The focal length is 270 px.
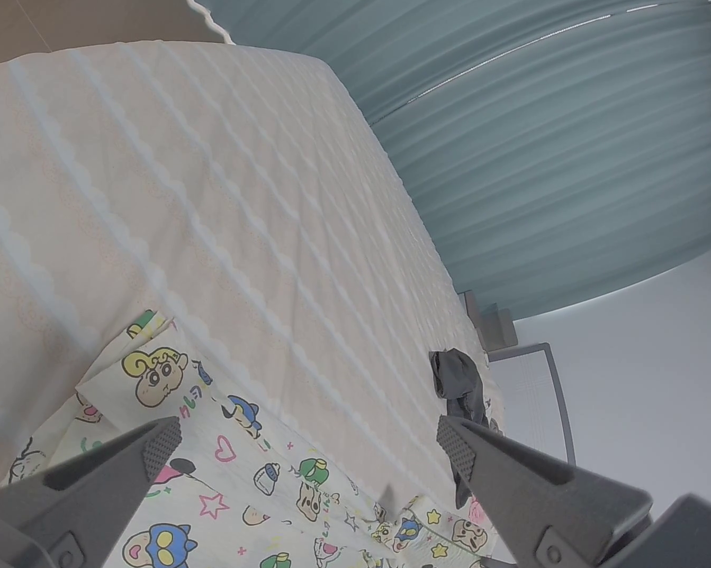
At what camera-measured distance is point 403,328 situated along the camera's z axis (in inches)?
25.19

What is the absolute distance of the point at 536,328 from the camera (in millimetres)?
1833

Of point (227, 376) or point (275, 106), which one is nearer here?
point (227, 376)

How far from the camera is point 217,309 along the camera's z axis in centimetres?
23.6

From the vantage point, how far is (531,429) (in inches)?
51.73

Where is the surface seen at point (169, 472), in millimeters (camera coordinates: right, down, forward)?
(-126, 135, 139)

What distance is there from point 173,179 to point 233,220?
3.21 inches

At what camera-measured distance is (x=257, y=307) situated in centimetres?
28.1

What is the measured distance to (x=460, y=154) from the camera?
1.361 metres

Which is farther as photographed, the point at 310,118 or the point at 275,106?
the point at 310,118

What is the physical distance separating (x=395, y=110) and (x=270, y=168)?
3.912 feet

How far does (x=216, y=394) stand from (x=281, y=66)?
74.6 cm

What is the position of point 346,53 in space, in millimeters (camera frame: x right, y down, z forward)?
(-1, -1155, 1130)

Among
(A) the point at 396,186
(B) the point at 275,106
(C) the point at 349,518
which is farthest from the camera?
(A) the point at 396,186

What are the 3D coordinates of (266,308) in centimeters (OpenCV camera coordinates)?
(-9.9, 2.8, 29.3)

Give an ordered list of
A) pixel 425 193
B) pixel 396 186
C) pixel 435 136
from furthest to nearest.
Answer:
1. pixel 425 193
2. pixel 435 136
3. pixel 396 186

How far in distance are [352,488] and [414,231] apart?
0.937 metres

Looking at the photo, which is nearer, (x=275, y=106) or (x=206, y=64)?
(x=206, y=64)

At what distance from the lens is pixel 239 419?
0.203 meters

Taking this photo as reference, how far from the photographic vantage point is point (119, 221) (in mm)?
171

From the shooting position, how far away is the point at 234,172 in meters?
0.312

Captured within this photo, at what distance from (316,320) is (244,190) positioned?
0.647 feet

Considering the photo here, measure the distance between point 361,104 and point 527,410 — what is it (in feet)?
6.313
